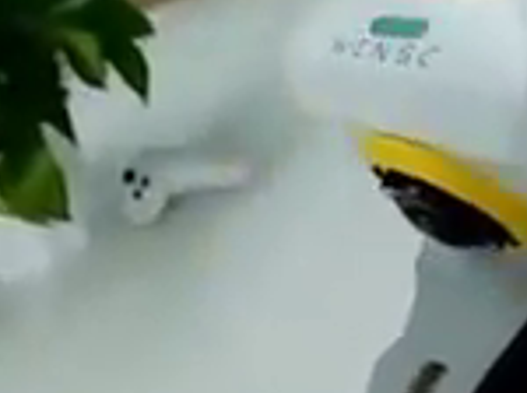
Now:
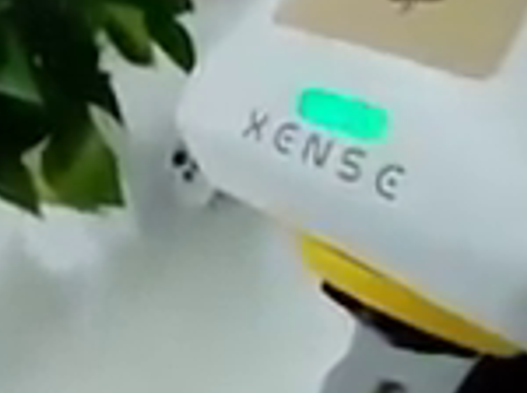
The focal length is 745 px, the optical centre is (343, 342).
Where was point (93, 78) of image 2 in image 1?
[51, 96]
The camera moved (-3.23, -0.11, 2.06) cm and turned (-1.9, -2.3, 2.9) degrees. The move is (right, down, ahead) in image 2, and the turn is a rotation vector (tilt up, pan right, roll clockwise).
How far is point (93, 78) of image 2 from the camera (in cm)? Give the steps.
In image 1: (51, 96)
Lens distortion: too large to triangulate
Estimated depth ~ 50.7 cm
